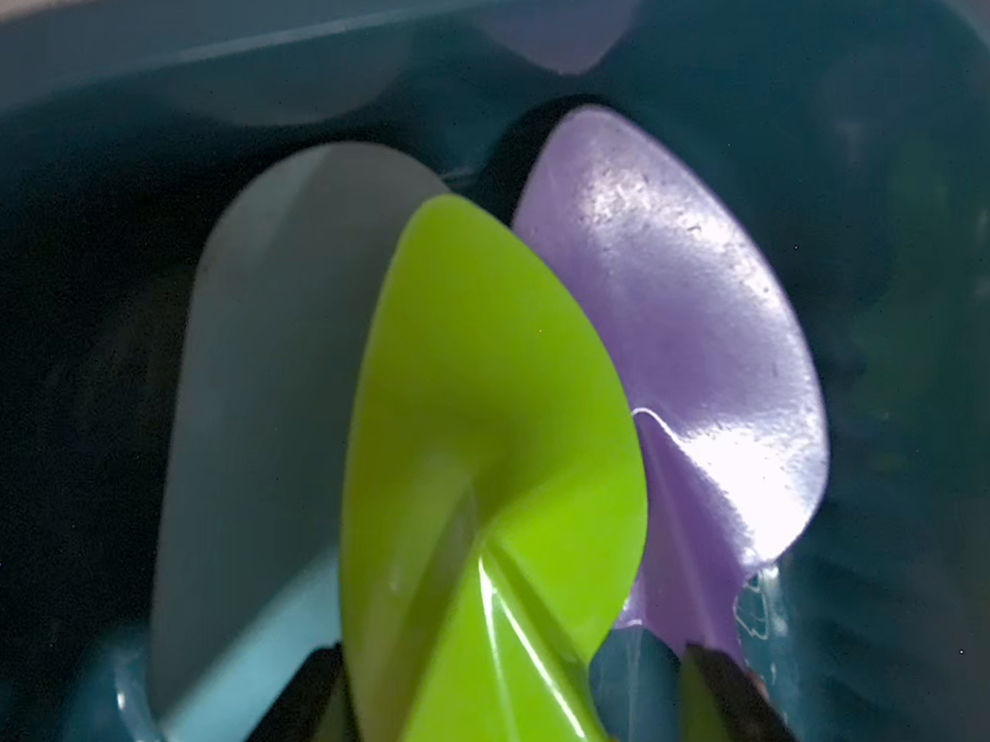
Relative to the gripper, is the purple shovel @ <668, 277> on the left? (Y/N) N
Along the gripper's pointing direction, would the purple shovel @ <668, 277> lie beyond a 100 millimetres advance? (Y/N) N
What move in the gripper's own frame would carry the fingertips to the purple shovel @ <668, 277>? right by 31 millimetres, up by 31 millimetres, forward by 61 millimetres
